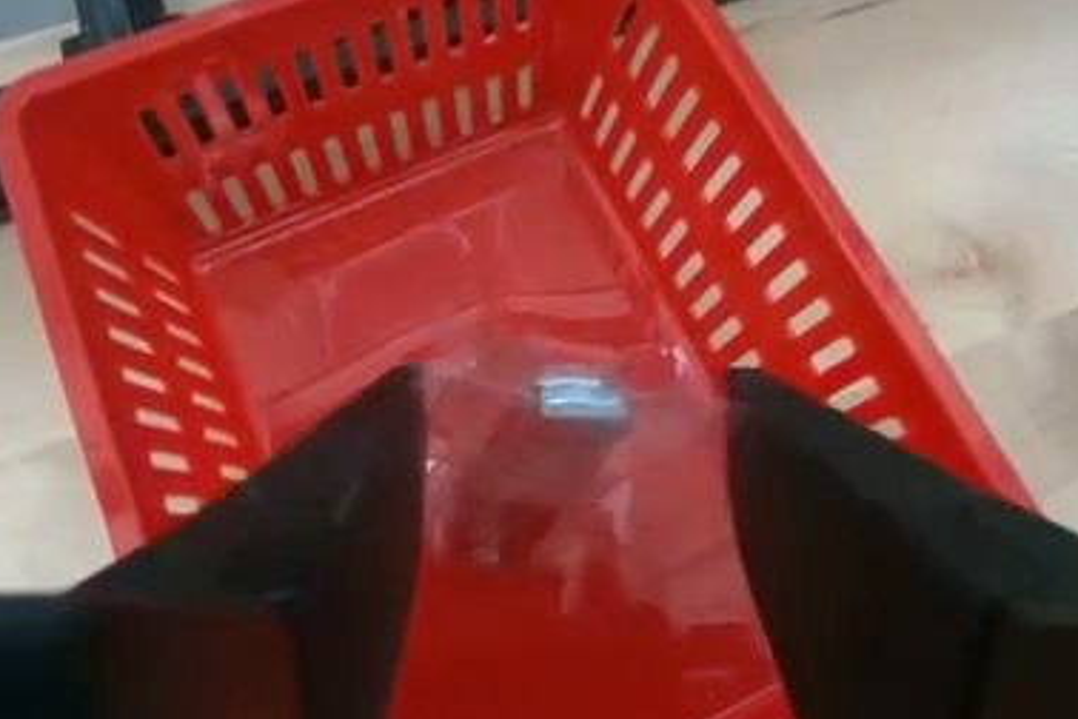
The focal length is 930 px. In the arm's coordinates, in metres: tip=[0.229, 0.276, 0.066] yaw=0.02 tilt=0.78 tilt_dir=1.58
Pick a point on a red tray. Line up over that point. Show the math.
Red tray: at (440, 152)
Going straight down, the gripper lands at: (559, 497)
Error right in the image ≈ -0.023 m
Error up in the image ≈ 0.071 m
Image right, in the arm's axes = (cos(yaw), sin(yaw)) = (cos(0.02), sin(0.02)) = (1.000, 0.020)
Image up, in the arm's axes = (-sin(yaw), cos(yaw)) = (-0.020, 1.000)
Move = error right × image right + error up × image up = -0.023 × (1.000, 0.020) + 0.071 × (-0.020, 1.000) = (-0.024, 0.071) m
Target = tip + move = (0.229, 0.276) + (-0.024, 0.071) = (0.205, 0.347) m
Length of the move = √((-0.024)² + 0.071²) = 0.075 m
Lined up to begin with (within 0.02 m)? 0.075 ≥ 0.02, so no
